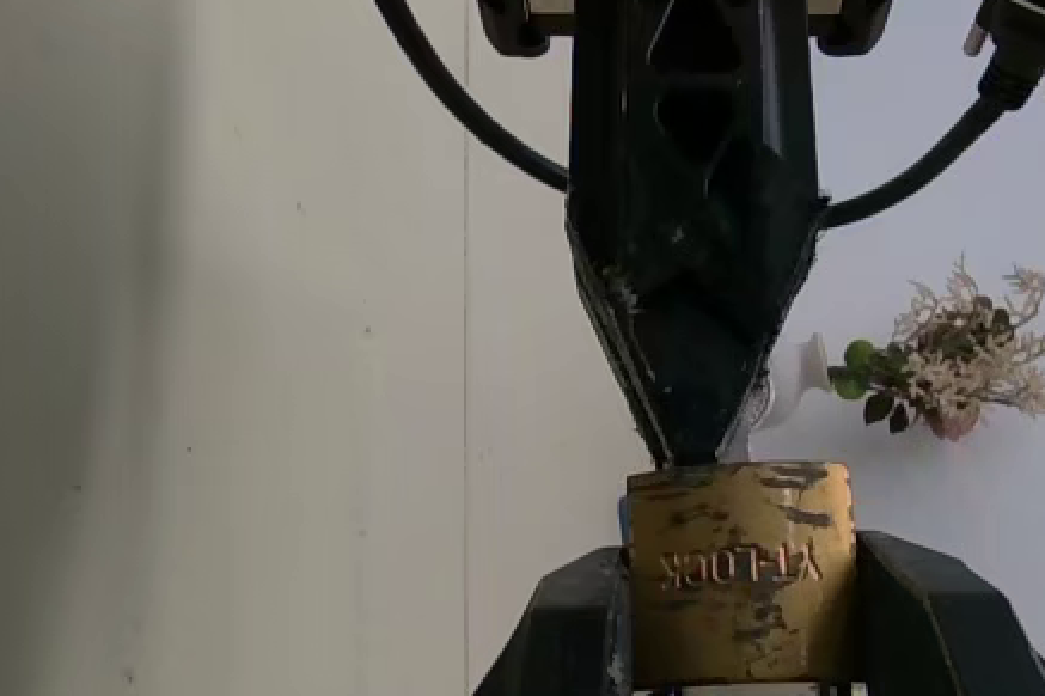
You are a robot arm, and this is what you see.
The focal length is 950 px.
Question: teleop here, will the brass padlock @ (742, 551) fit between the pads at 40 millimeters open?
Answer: yes

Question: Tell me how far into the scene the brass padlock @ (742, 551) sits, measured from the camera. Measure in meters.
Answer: 0.096 meters

